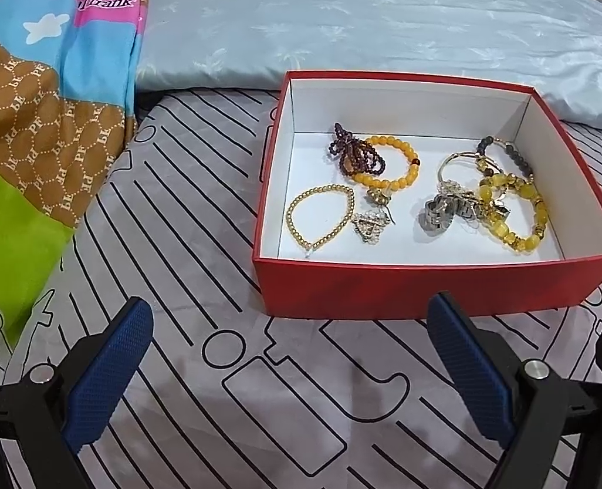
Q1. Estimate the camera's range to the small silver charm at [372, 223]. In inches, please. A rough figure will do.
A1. 10 in.

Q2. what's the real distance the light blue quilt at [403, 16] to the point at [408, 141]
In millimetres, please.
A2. 238 mm.

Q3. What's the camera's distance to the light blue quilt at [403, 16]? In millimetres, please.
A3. 407 mm.

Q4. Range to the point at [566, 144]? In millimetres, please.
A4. 221 mm.

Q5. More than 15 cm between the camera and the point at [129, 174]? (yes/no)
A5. Yes.

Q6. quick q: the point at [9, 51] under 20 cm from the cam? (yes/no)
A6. No.

